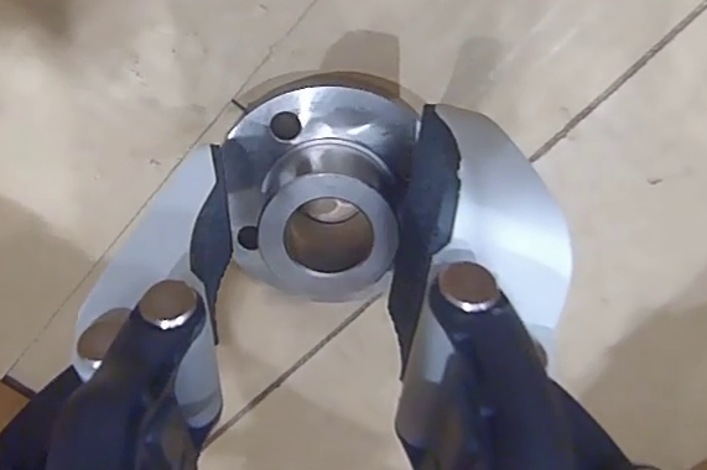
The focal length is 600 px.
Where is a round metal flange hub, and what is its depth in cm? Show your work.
Pixel: (328, 229)
Edges: (294, 295), (330, 81)
Apparent span = √((330 - 294)² + (295 - 81)²) = 217 px
Physical span ≈ 4.8 cm
Distance = focal length · physical span / apparent span = 600 · 4.8 / 217 = 13.3 cm
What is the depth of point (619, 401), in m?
0.161
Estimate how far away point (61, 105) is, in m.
0.135
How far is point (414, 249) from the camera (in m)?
0.105
